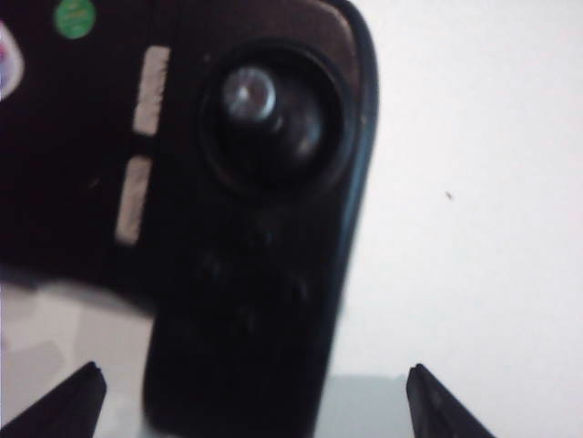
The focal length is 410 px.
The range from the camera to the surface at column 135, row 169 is 100 millimeters.
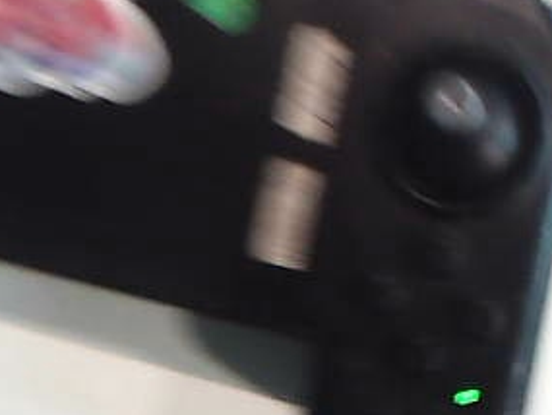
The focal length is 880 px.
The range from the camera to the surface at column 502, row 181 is 156 millimeters.
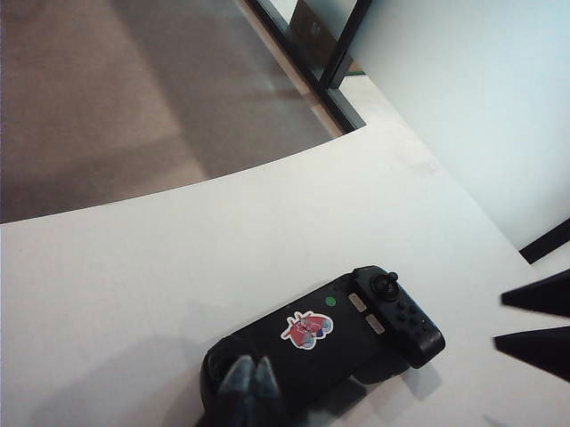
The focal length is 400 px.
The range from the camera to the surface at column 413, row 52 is 1357 millimeters.
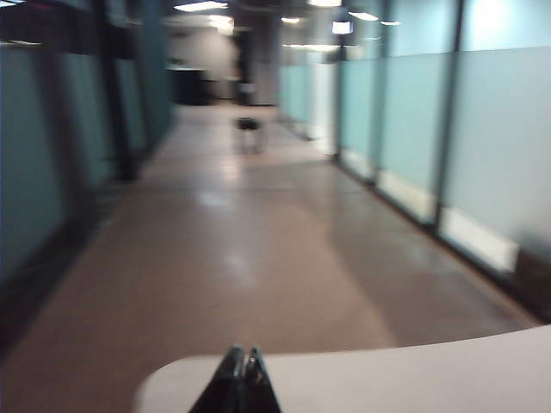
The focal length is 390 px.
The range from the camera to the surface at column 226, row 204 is 3061 millimeters.
